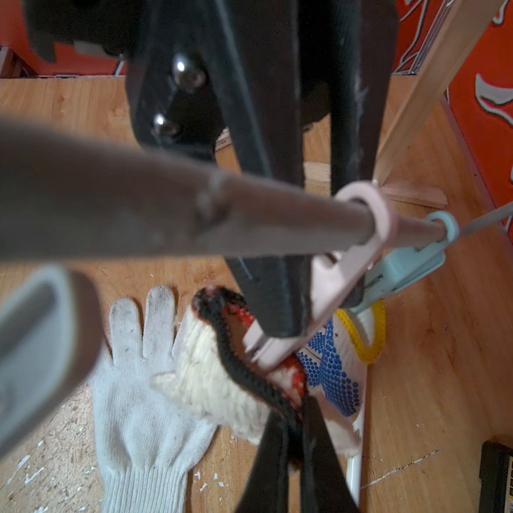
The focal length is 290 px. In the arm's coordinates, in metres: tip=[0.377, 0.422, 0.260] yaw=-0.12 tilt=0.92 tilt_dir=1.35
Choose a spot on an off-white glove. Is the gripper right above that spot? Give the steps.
Off-white glove: at (212, 381)
Going straight down, the gripper lands at: (266, 404)
Error right in the picture ≈ -0.027 m
Error up in the picture ≈ 0.008 m
Picture right, in the arm's axes = (cos(yaw), sin(yaw)) = (cos(-0.12), sin(-0.12)) = (0.993, -0.120)
Picture up, in the arm's axes = (-sin(yaw), cos(yaw)) = (0.120, 0.993)
Move = error right × picture right + error up × picture up = -0.027 × (0.993, -0.120) + 0.008 × (0.120, 0.993) = (-0.026, 0.011) m
New position = tip + move = (0.377, 0.422) + (-0.026, 0.011) = (0.351, 0.433) m
Length of the move = √((-0.026)² + 0.011²) = 0.028 m
Lined up (within 0.02 m)? 0.028 ≥ 0.02, so no
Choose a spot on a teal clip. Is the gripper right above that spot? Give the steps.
Teal clip: at (404, 267)
Going straight down, the gripper lands at: (266, 404)
Error right in the picture ≈ 0.052 m
Error up in the picture ≈ 0.056 m
Picture right, in the arm's axes = (cos(yaw), sin(yaw)) = (cos(-0.12), sin(-0.12)) = (0.993, -0.120)
Picture up, in the arm's axes = (-sin(yaw), cos(yaw)) = (0.120, 0.993)
Move = error right × picture right + error up × picture up = 0.052 × (0.993, -0.120) + 0.056 × (0.120, 0.993) = (0.058, 0.049) m
New position = tip + move = (0.377, 0.422) + (0.058, 0.049) = (0.435, 0.471) m
Length of the move = √(0.058² + 0.049²) = 0.076 m
Lined up (within 0.02 m)? 0.076 ≥ 0.02, so no
